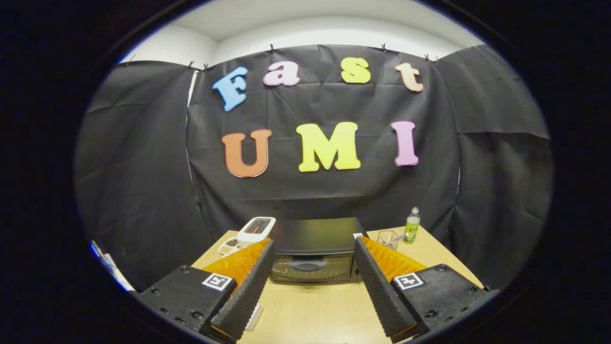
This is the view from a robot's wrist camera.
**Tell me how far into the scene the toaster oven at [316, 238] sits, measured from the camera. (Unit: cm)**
Approximately 46.9cm

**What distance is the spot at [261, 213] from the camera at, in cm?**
Approximately 97.6cm

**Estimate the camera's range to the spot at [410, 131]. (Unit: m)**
Approximately 0.817m

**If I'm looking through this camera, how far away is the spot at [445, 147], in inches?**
Approximately 30.6in

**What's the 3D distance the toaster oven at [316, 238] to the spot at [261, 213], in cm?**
Approximately 59.9cm

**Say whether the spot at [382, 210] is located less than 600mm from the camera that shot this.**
No

